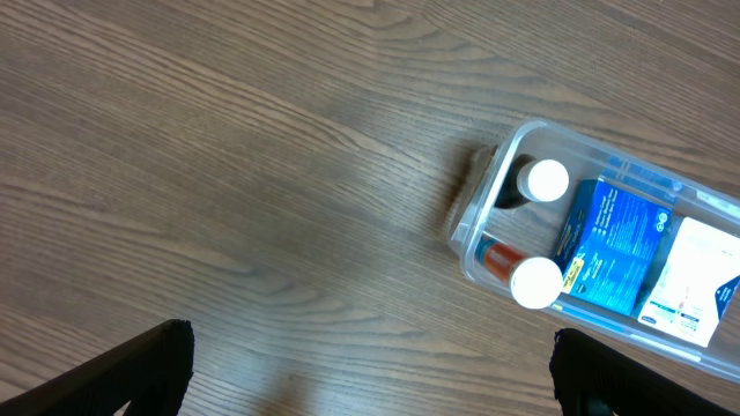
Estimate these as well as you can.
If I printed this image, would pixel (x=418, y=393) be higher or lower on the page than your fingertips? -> Pixel (x=418, y=393) is lower in the image.
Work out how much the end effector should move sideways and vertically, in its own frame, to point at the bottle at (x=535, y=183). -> Shift 11.5 centimetres right and 2.6 centimetres down.
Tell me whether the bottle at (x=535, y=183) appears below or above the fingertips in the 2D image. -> In the 2D image, the bottle at (x=535, y=183) is above the fingertips.
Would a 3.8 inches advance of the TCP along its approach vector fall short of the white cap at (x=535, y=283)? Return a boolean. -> True
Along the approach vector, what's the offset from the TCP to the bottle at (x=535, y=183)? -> Approx. 17.1 centimetres.
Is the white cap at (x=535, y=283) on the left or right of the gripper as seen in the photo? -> right
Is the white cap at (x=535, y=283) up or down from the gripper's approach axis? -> Shift down.
